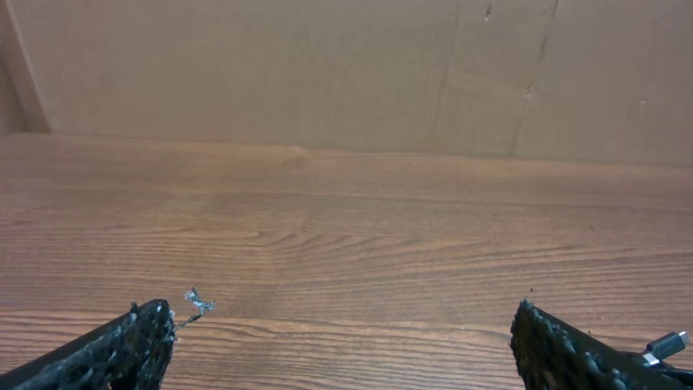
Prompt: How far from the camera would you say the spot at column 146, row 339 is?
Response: 8.3 cm

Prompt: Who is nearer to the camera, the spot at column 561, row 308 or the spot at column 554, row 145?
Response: the spot at column 561, row 308

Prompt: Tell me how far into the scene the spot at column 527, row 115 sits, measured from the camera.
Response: 59.8 cm

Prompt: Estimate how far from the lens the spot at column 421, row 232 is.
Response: 41.6 cm

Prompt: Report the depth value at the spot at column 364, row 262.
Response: 36.5 cm

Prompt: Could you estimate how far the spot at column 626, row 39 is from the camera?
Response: 54.2 cm

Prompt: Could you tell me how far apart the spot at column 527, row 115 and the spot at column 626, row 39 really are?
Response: 17.4 cm

